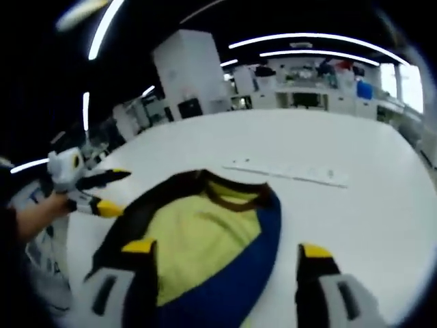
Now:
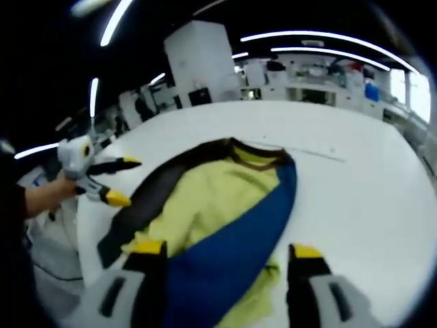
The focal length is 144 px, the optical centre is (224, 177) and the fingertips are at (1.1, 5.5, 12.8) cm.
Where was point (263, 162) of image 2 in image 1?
[243, 198]
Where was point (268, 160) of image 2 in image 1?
[248, 197]
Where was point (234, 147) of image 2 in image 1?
[208, 180]
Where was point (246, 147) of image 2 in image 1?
[222, 180]
